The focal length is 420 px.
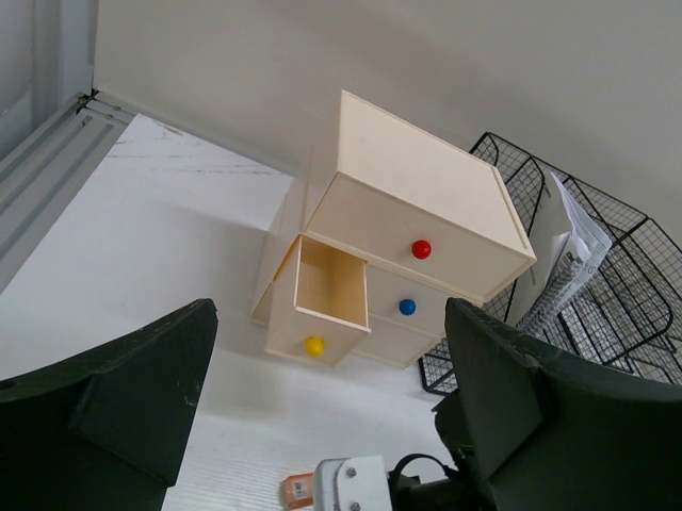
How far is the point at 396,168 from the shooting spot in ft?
1.34

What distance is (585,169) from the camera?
758 millimetres

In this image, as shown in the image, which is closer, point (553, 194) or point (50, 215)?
point (50, 215)

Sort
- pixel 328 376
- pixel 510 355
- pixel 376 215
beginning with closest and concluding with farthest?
pixel 510 355
pixel 376 215
pixel 328 376

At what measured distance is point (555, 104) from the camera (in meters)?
0.67

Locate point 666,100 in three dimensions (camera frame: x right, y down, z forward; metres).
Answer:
(0.520, -0.260, 0.665)

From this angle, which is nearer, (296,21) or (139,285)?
(139,285)

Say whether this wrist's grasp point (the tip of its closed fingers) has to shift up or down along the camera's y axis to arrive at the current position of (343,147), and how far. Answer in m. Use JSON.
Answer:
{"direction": "up", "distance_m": 0.121}

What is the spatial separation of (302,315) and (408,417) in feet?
0.84

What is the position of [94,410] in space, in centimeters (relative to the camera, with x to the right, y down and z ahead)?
(-4.7, 2.8, 7.7)

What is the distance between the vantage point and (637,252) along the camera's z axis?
89.6 centimetres

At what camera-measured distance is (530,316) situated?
55.5 cm

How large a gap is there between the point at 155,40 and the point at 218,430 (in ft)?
1.82

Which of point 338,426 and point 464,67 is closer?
point 338,426

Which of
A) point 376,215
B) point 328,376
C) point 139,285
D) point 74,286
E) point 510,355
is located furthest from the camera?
point 328,376

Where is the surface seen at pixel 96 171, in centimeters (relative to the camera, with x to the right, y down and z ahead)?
(-32.3, -11.7, 53.9)

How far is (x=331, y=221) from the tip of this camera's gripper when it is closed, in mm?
248

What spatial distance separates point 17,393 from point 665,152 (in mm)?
936

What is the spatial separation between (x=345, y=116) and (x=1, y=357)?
1.268 feet

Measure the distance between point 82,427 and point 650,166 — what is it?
93.1 centimetres

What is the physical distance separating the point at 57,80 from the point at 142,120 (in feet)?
0.57

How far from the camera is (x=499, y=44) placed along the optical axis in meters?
0.61

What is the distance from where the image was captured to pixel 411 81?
2.127 feet

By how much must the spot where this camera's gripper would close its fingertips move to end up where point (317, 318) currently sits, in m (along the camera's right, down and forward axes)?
(-0.017, 0.033, 0.205)

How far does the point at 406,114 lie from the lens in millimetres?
687

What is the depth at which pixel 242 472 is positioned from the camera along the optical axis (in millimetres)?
391

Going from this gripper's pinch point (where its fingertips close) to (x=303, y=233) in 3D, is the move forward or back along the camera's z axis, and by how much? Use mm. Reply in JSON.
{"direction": "forward", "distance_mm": 251}
